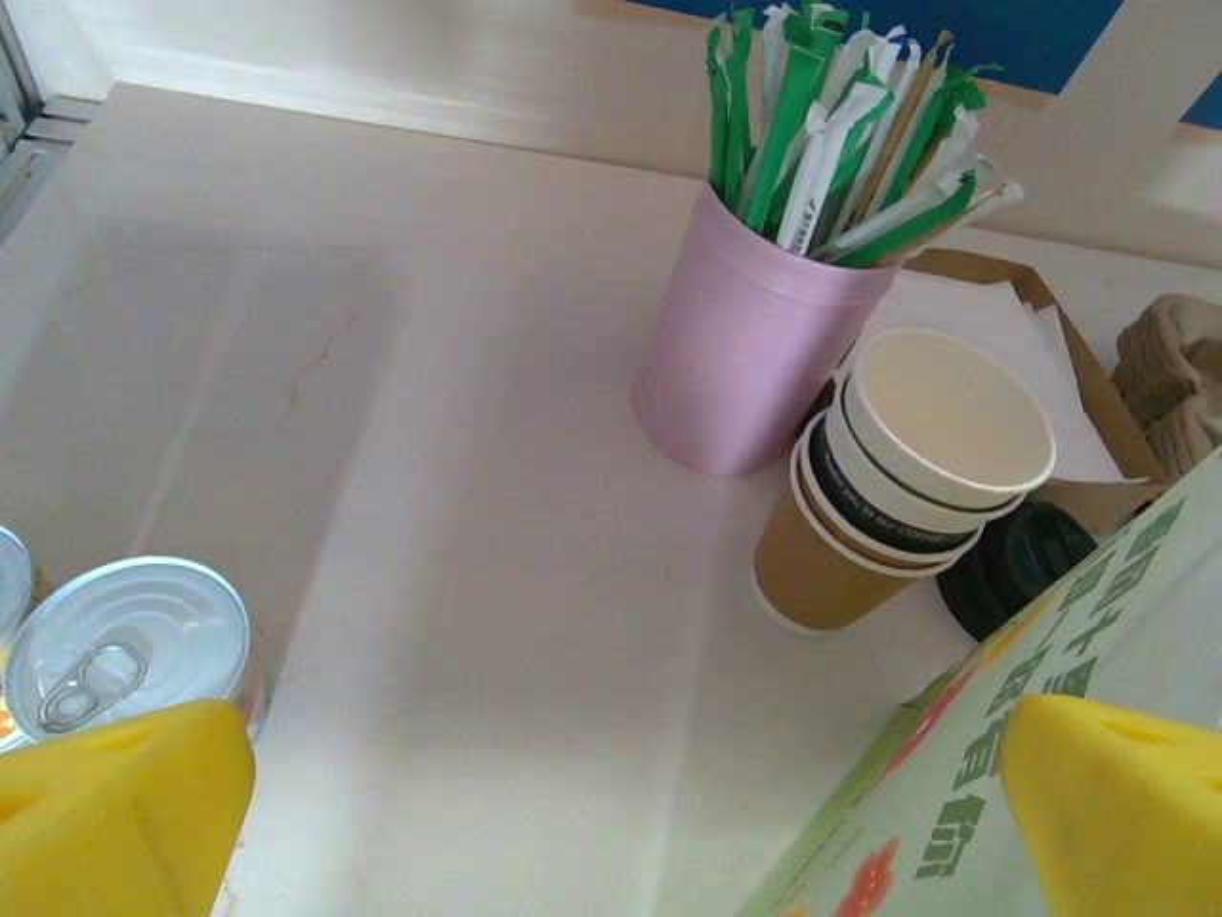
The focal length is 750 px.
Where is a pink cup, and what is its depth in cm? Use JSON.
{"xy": [757, 325], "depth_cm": 36.6}
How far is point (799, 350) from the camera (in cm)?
37.6
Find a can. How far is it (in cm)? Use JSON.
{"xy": [146, 635], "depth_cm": 26.8}
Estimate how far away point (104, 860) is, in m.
0.070
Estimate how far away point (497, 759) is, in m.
0.326
